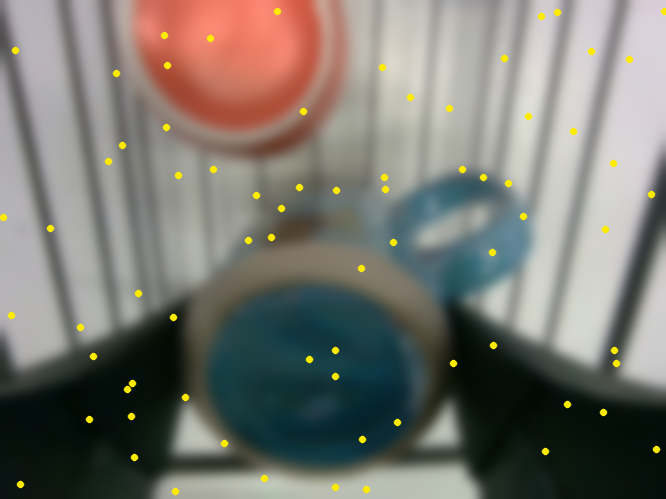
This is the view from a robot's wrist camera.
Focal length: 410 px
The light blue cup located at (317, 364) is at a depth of 109 millimetres.
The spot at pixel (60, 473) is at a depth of 72 millimetres.
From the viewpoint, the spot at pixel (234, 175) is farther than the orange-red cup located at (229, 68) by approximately 134 millimetres.
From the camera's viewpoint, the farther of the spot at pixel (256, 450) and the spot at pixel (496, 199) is the spot at pixel (496, 199).
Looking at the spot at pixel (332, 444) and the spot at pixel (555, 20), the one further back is the spot at pixel (555, 20).
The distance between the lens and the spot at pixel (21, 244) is 247 millimetres.
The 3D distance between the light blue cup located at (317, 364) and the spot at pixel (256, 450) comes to 33 millimetres.
